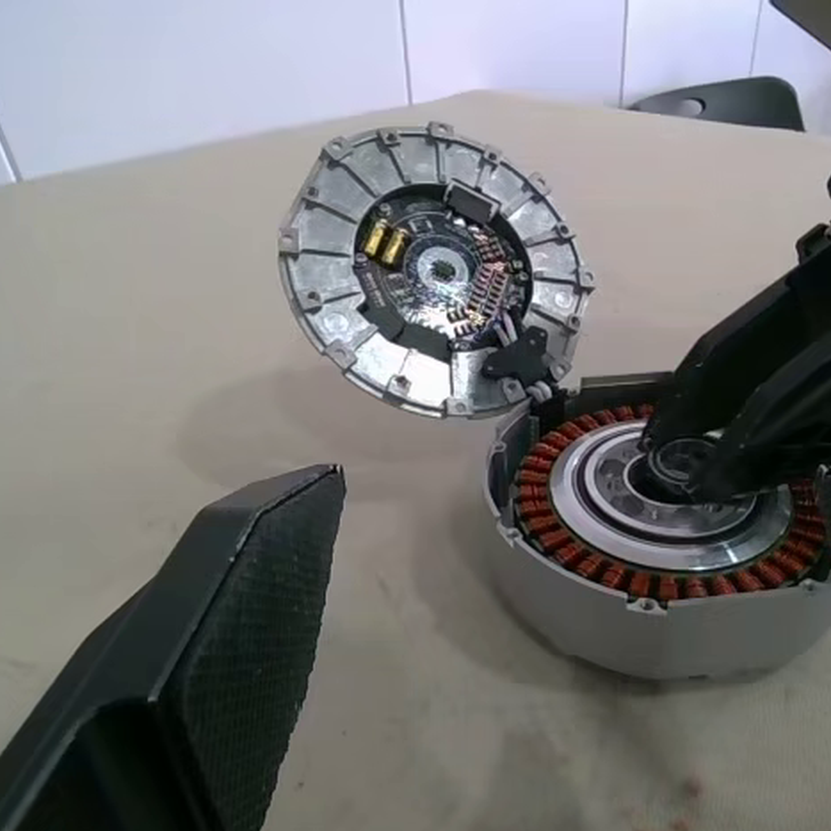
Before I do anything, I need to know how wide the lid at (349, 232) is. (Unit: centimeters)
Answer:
Close to 8.8 cm.
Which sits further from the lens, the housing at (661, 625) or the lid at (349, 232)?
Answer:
The lid, I'd say.
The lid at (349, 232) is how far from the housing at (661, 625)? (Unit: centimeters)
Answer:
13.1 cm
